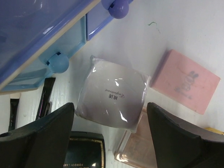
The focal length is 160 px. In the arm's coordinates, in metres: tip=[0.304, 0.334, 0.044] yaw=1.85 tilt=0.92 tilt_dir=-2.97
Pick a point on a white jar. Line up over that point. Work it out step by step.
White jar: pixel (112, 94)
Going straight down, the gripper lands at: (109, 105)
Offset right in the picture ≈ 0.001 m
Offset up in the picture ≈ 0.010 m
Picture right, in the arm's axes = (cos(yaw), sin(yaw)) = (cos(1.85), sin(1.85)) = (-0.276, 0.961)
Picture up, in the arm's axes = (-sin(yaw), cos(yaw)) = (-0.961, -0.276)
Move = offset right × picture right + offset up × picture up = 0.001 × (-0.276, 0.961) + 0.010 × (-0.961, -0.276) = (-0.010, -0.002) m
Target = tip + move = (0.304, 0.334) + (-0.010, -0.002) = (0.294, 0.332) m
Distance to move = √((-0.010)² + (-0.002)²) = 0.010 m
Lined up already (within 0.02 m)? 0.010 < 0.02, so yes
